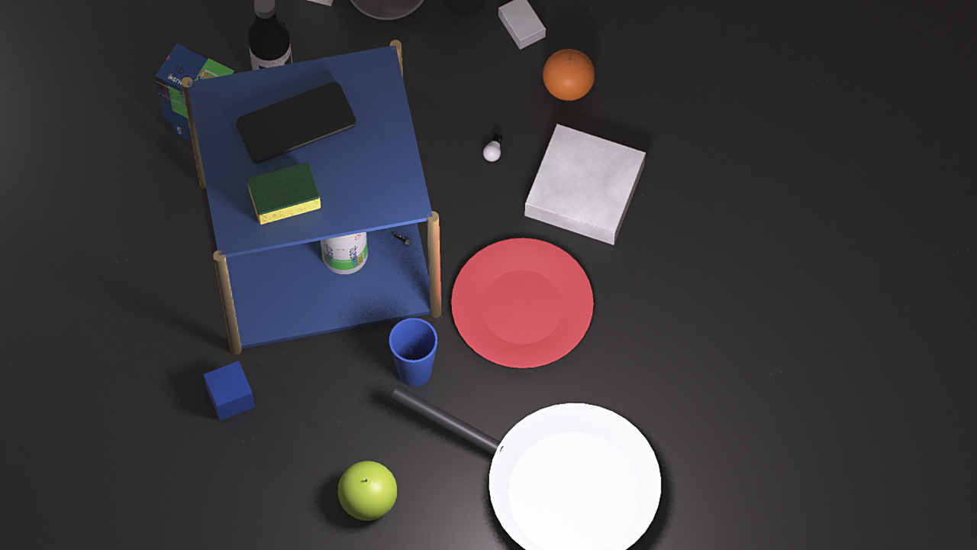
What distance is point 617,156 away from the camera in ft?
15.078

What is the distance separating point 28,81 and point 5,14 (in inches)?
4.75

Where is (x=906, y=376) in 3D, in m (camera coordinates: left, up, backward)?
(-0.599, -0.145, -4.499)

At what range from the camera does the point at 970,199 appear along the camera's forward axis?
4615 millimetres

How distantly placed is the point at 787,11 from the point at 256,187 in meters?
0.967

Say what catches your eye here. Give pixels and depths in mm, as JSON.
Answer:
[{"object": "cup", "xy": [414, 350], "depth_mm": 4487}, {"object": "phone", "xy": [295, 122], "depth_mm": 4293}]

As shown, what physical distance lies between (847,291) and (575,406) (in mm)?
447

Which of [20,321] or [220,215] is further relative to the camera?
[20,321]

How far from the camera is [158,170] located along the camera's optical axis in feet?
15.194

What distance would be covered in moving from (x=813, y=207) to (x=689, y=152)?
201mm

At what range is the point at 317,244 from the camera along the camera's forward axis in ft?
14.998

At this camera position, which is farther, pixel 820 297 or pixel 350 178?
pixel 820 297

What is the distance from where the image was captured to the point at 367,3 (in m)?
4.742

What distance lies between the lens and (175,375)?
4496mm

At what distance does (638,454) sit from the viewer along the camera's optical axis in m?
4.423

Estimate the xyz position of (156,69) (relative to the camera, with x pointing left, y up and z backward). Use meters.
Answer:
(0.497, 0.307, -4.701)

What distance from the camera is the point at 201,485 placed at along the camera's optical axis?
442.7 centimetres
